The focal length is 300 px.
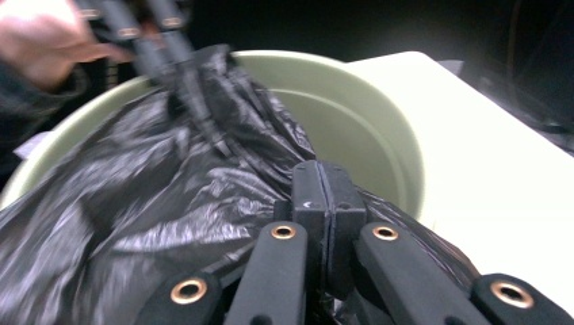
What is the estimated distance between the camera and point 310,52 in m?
1.31

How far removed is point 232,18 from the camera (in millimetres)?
1122

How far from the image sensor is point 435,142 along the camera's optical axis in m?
0.43

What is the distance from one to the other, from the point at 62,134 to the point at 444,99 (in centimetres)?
53.6

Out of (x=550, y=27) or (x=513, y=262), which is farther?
(x=550, y=27)

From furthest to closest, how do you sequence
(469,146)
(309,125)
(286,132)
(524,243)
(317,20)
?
(317,20) → (469,146) → (524,243) → (309,125) → (286,132)

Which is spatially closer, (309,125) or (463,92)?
(309,125)

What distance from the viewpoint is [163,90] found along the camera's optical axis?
17.2 cm

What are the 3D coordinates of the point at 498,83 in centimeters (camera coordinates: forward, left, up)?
(151.7, -110.3, 41.1)

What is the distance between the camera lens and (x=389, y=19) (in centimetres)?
130.9

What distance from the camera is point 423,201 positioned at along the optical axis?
12.8cm

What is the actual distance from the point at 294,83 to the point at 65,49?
0.603 ft

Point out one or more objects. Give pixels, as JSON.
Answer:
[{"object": "bag", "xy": [149, 197]}]

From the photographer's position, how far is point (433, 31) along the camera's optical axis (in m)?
1.41

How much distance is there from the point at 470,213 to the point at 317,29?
1.10 m

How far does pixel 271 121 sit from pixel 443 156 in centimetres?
34.1

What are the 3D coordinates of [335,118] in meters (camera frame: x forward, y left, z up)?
(0.230, -0.038, 0.034)

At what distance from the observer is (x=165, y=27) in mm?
181
